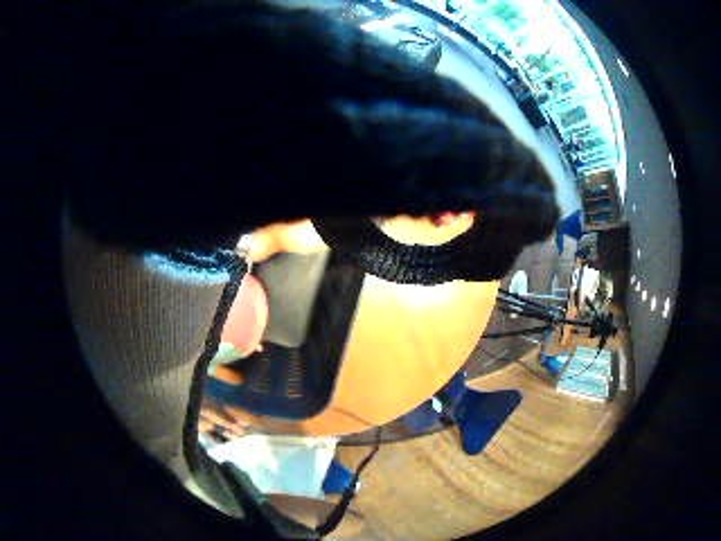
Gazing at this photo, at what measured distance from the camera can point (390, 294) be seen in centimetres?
30.0

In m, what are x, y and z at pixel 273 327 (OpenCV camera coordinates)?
(-0.154, 0.113, 0.251)

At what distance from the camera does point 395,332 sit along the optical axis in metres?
0.306

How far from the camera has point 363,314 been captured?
28.9 cm

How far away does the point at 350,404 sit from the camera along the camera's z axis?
28.9 cm

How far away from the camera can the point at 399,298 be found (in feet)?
1.000

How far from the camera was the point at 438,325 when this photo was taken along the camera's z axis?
1.076 feet

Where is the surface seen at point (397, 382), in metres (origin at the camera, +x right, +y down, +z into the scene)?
(0.068, 0.262, 0.312)

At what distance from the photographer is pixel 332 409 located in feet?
0.925

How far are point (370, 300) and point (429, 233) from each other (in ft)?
0.552

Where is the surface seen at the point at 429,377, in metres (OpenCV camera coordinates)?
(0.147, 0.274, 0.332)

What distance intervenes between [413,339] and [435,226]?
0.229m

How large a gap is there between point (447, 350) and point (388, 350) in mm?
151

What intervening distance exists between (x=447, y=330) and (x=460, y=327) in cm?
4.2

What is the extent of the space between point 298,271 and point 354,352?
0.584 ft

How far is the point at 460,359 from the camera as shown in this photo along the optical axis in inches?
14.07

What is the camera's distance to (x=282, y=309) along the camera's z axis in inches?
9.98

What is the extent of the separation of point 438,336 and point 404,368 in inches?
3.88
